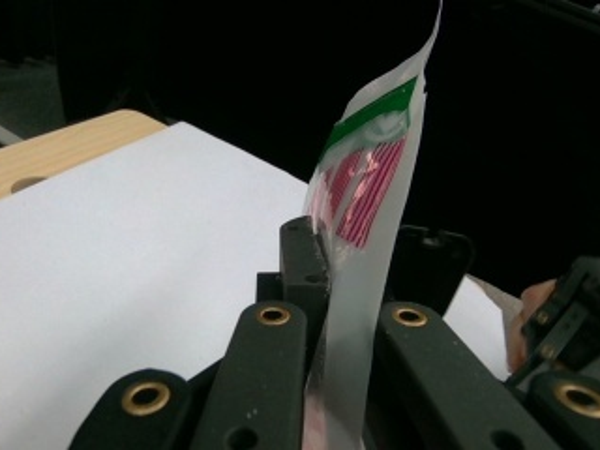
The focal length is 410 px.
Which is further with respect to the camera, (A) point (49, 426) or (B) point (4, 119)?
(B) point (4, 119)

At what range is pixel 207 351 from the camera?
0.319 meters

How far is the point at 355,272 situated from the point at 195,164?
47.6cm

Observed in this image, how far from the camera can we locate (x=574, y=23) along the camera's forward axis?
970 mm

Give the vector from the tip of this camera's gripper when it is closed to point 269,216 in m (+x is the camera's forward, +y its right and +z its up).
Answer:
(0.378, -0.042, 0.018)

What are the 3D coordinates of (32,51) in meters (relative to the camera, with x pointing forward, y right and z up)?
(2.033, -1.391, 0.904)

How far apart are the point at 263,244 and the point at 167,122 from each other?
127.0 centimetres

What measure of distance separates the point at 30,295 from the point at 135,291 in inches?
3.05

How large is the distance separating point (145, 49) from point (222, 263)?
1.268 meters

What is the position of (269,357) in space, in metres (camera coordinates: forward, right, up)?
(0.062, -0.005, -0.020)

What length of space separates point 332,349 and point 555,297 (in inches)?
9.50

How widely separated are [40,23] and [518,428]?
2586mm

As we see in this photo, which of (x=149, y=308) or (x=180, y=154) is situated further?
(x=180, y=154)

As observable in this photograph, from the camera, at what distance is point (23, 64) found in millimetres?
1985

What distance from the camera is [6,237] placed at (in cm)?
33.6

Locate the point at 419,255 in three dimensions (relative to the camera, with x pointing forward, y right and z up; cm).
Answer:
(25.5, 7.3, -1.9)

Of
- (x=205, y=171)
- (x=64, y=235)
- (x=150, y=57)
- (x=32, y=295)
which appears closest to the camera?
(x=32, y=295)

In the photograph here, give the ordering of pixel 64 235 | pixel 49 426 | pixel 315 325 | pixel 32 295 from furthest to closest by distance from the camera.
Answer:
pixel 64 235 > pixel 32 295 > pixel 49 426 > pixel 315 325

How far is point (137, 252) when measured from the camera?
37.5 cm

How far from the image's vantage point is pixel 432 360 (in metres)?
0.062

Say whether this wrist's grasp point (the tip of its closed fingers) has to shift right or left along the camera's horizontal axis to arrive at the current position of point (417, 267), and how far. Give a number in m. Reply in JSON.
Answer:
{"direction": "right", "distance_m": 0.069}

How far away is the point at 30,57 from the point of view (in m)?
2.044

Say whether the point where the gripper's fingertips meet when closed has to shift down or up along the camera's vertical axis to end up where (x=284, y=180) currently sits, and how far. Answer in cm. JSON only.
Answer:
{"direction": "up", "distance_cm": 6.9}

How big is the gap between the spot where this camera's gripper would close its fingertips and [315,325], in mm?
33

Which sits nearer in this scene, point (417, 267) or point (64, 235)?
point (417, 267)

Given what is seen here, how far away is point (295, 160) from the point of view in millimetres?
1404

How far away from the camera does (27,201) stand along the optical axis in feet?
1.229
